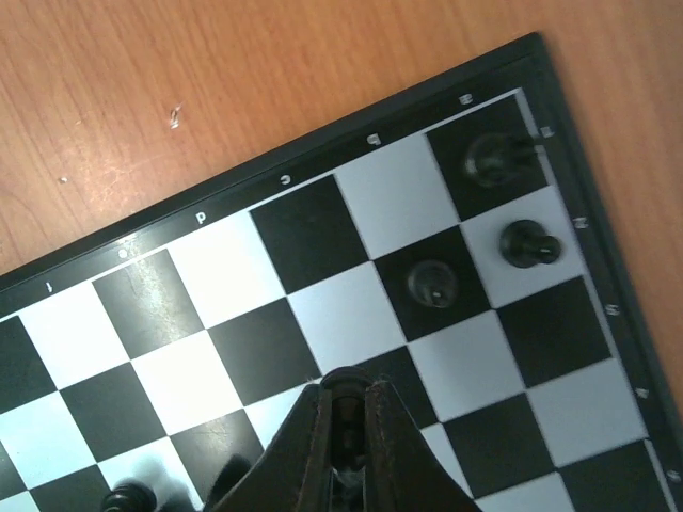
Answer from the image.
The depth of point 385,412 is 7 centimetres.
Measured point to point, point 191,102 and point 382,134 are 7 centimetres apart.
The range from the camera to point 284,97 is 15 centimetres.
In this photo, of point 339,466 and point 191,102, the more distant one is point 191,102.
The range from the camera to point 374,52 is 15 centimetres.
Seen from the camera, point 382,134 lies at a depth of 13 centimetres.
